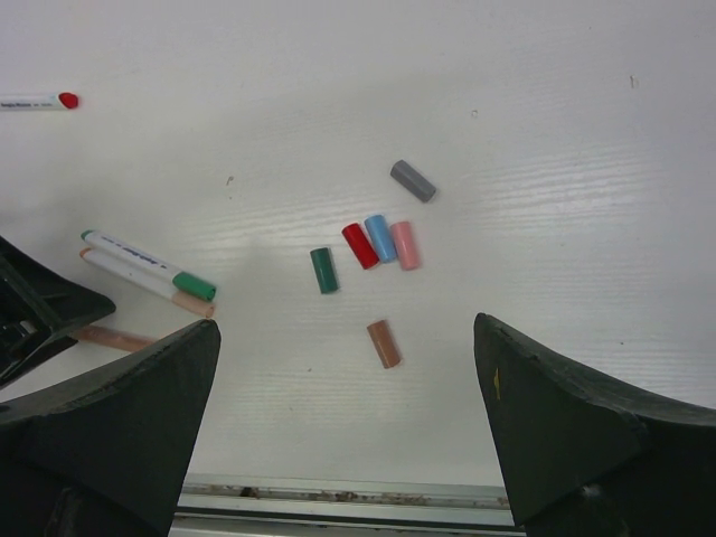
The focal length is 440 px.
I'd like to know which is nearer the camera: pixel (x=129, y=412) or the loose pen caps at (x=382, y=241). Tell me briefly. For pixel (x=129, y=412) versus the loose pen caps at (x=382, y=241), closer to the camera is pixel (x=129, y=412).
Where along the depth axis is pixel (x=214, y=423), counting from the camera in m? Tell me briefly. Measured from the camera, pixel (x=214, y=423) is 0.327 m away.
Checking: how far is pixel (x=554, y=407) from my camera right now in m? Tell me briefly. The estimated depth of pixel (x=554, y=407) from the camera is 0.087 m.
